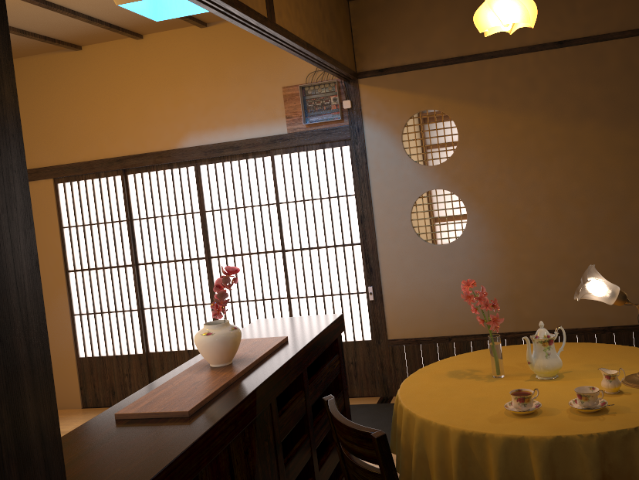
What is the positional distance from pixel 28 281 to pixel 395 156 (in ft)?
12.6

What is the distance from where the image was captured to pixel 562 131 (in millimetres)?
4777

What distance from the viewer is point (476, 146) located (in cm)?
495

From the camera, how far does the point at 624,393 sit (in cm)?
272

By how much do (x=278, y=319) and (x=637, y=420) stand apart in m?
1.89

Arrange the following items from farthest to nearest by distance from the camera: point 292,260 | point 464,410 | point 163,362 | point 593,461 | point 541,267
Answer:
point 292,260, point 163,362, point 541,267, point 464,410, point 593,461

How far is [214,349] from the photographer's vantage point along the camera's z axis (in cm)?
271

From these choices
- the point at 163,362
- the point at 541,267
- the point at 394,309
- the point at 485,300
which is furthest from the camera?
the point at 163,362

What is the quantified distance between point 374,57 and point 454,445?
3295 mm

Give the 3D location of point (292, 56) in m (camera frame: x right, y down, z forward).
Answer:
(-0.21, -1.43, 5.26)

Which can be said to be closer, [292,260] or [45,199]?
[45,199]

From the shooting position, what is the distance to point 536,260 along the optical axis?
16.1 feet

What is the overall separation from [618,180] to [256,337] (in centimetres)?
290

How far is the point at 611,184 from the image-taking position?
4725mm

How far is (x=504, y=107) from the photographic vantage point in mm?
4869

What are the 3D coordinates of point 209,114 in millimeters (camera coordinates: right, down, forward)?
(-883, -1006, 5495)

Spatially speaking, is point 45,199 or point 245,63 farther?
point 45,199

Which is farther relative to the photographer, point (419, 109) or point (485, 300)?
point (419, 109)

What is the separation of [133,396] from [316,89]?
3234 mm

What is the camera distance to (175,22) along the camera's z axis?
5305 millimetres

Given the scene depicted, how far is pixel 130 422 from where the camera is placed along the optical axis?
2.25 metres

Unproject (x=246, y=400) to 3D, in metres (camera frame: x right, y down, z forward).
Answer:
(-0.25, 0.54, 2.37)

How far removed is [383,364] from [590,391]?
2.76 meters
